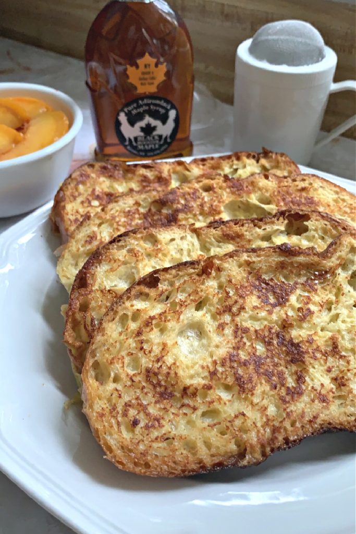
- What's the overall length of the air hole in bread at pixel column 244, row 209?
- Roughly 2.5 centimetres.
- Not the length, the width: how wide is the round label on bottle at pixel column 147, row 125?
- Maybe 4.1 centimetres.
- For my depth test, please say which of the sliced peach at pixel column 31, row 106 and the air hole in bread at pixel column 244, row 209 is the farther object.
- That's the sliced peach.
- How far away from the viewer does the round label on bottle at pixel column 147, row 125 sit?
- 44.5 centimetres or so.
